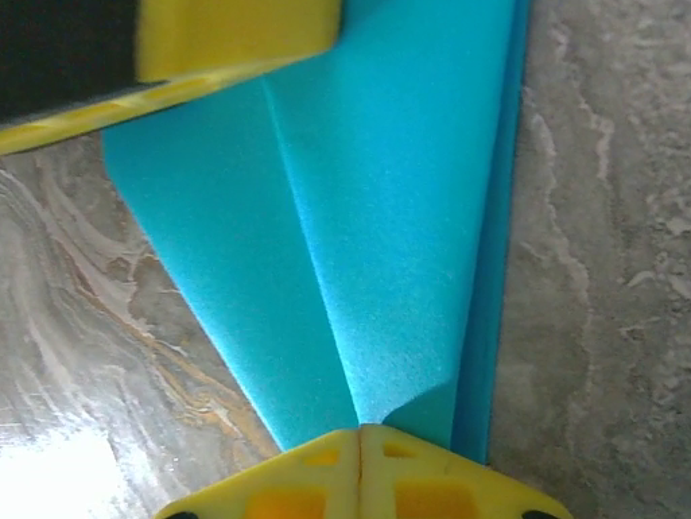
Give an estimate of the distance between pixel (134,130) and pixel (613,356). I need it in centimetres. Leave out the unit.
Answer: 10.7
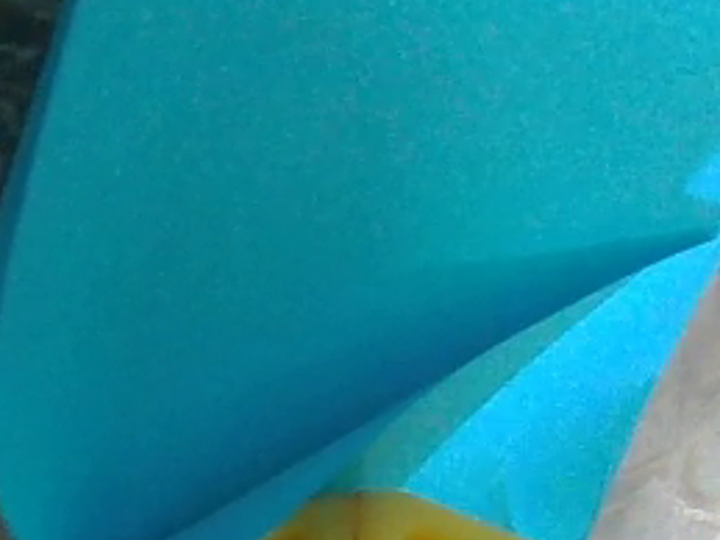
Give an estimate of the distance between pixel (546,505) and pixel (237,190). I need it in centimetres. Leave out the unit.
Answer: 7.7
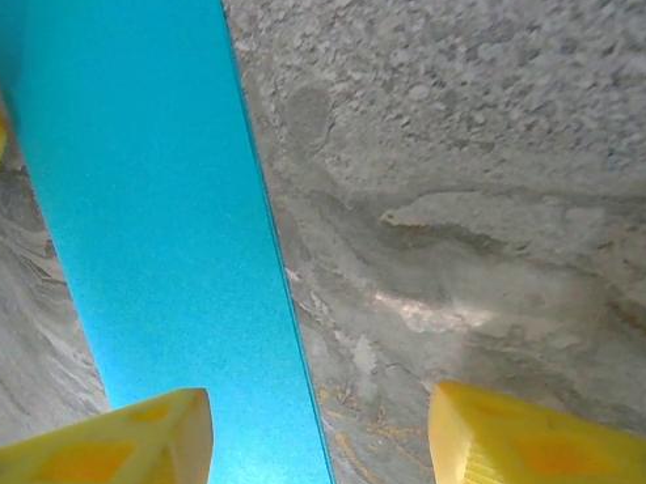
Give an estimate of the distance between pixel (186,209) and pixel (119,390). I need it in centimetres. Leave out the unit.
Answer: 9.7
